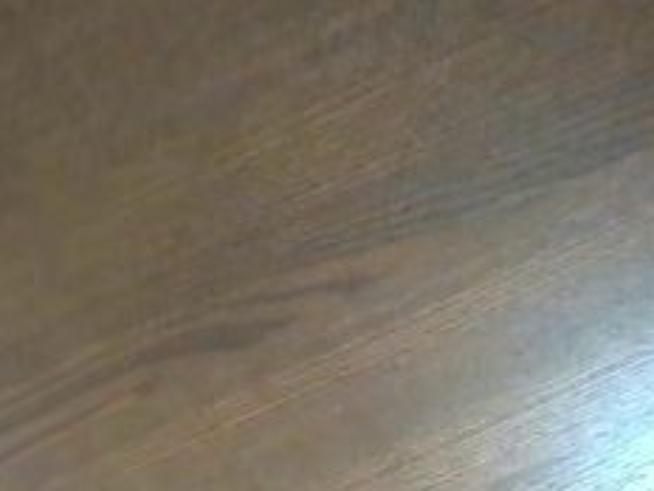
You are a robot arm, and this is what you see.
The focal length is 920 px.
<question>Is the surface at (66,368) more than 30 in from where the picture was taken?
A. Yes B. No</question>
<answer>B</answer>
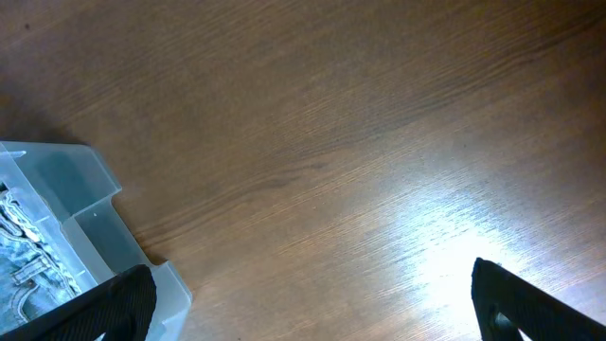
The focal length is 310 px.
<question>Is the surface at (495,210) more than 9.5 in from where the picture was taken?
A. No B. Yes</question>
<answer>B</answer>
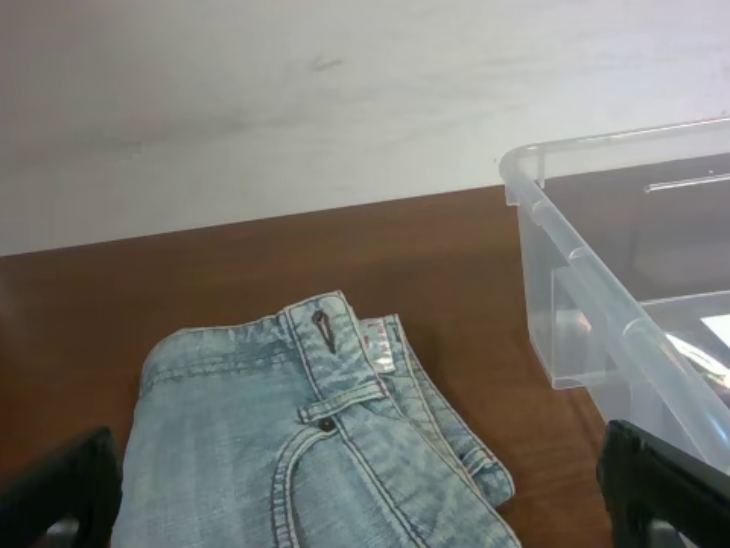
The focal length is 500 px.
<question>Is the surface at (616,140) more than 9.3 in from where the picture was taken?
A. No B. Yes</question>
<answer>B</answer>
